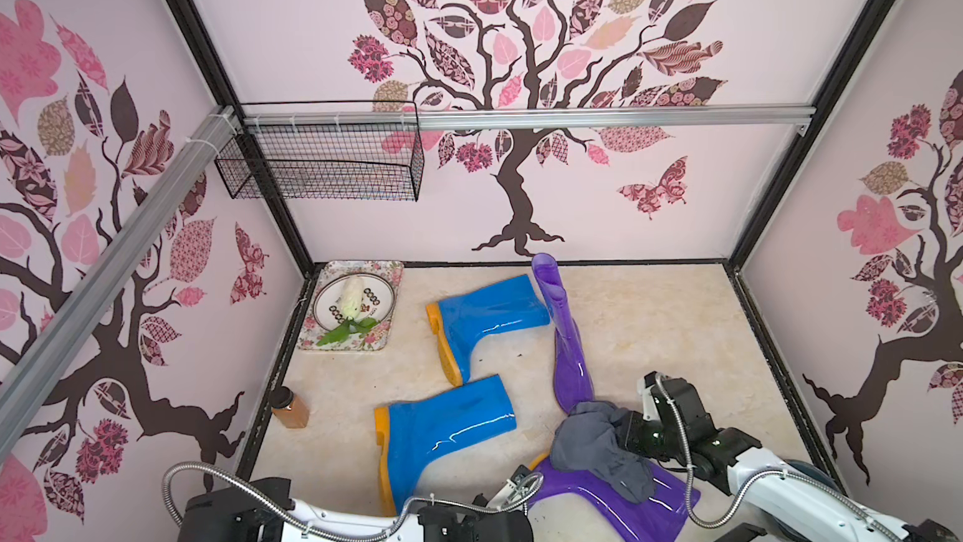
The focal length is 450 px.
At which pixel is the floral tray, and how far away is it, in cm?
(315, 332), 108.6 cm
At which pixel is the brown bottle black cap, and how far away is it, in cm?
(291, 410), 87.6 cm
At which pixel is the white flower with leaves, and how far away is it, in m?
(351, 291), 1.108 m
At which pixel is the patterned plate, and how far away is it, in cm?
(378, 299), 114.2 cm
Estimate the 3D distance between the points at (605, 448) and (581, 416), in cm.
7.2
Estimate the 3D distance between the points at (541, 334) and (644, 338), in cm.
24.8
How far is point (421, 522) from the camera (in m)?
0.569
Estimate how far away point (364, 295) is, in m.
1.144
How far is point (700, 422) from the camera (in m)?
0.666
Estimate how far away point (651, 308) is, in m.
1.143
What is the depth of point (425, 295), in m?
1.166
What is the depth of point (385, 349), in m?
1.057
